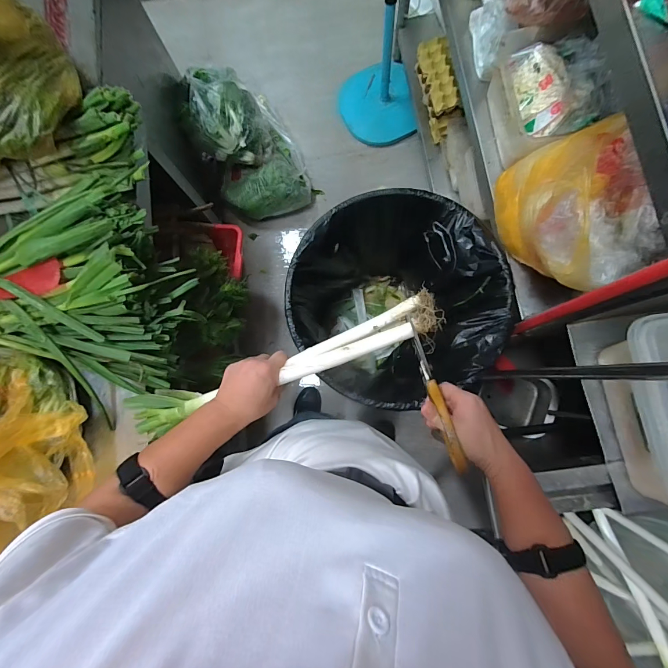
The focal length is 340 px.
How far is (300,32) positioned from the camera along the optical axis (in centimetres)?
179.9

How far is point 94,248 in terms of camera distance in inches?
20.66

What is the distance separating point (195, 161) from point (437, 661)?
175.2 centimetres

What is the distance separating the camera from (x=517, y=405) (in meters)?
1.388

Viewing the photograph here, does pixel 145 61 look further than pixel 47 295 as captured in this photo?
Yes

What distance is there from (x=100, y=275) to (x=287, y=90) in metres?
1.903

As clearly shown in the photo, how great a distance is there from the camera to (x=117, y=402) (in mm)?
660

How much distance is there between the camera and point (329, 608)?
0.578 ft

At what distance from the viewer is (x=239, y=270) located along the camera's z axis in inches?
47.30

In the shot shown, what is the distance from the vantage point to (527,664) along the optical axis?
0.578ft

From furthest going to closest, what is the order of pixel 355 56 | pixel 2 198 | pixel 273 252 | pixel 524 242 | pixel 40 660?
pixel 355 56, pixel 273 252, pixel 2 198, pixel 524 242, pixel 40 660

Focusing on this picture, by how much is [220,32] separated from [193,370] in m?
1.790

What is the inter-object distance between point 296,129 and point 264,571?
6.235 ft

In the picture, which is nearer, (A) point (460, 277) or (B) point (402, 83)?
(A) point (460, 277)

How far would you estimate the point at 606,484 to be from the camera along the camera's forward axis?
587 millimetres

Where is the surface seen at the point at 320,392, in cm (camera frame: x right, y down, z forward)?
(-6.0, 25.8, 148.1)

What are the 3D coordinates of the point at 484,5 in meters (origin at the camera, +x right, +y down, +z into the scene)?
(0.405, -0.885, 0.903)

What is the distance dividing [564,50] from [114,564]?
1205 millimetres

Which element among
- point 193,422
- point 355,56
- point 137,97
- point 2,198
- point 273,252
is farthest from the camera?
point 355,56

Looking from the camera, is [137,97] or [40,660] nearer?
[40,660]

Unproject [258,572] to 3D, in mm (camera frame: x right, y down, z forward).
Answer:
(-42, 133, 187)

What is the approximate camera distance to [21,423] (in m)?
0.536

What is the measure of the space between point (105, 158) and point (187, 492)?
30.25 inches
